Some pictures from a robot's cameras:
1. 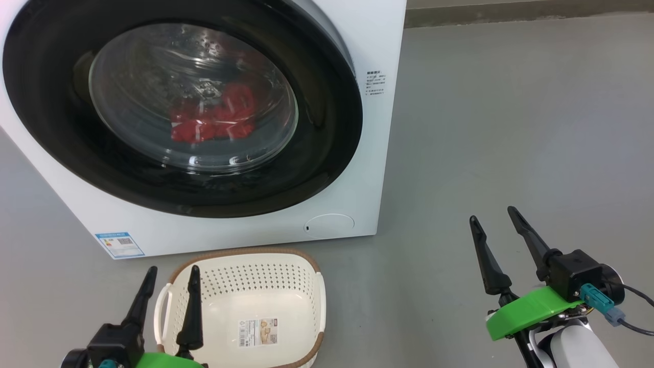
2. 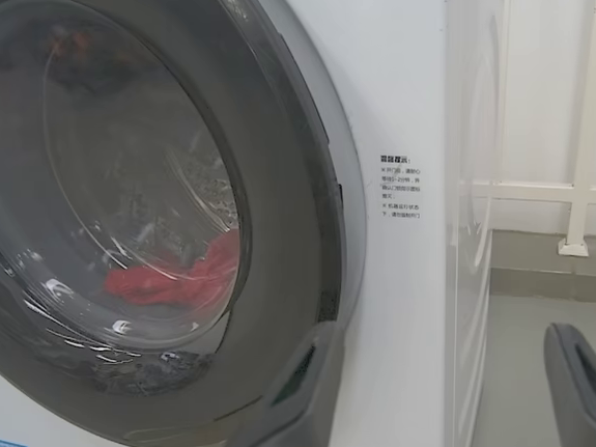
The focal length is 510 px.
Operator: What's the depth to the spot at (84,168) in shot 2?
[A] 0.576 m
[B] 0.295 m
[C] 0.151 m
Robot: A
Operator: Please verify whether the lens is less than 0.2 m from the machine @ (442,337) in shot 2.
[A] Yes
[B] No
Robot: B
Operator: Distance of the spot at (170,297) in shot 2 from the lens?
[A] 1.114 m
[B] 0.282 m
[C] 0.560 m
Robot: C
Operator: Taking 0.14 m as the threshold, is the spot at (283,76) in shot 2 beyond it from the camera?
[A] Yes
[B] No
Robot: A
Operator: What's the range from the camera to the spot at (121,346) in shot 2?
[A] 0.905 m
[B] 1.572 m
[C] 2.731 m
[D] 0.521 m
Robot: D
